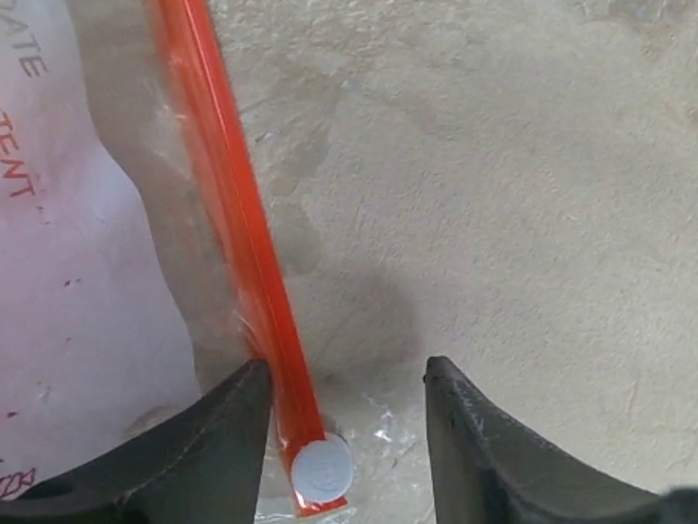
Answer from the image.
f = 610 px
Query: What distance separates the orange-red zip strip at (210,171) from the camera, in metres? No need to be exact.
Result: I'd say 0.14m.
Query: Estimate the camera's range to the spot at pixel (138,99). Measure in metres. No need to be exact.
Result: Close to 0.14m.
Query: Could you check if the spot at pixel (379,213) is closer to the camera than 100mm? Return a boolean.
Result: false
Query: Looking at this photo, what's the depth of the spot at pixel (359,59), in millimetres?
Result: 143mm from the camera.
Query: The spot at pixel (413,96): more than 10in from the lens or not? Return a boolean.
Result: false
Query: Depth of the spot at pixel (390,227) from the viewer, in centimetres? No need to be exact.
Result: Close to 15cm.
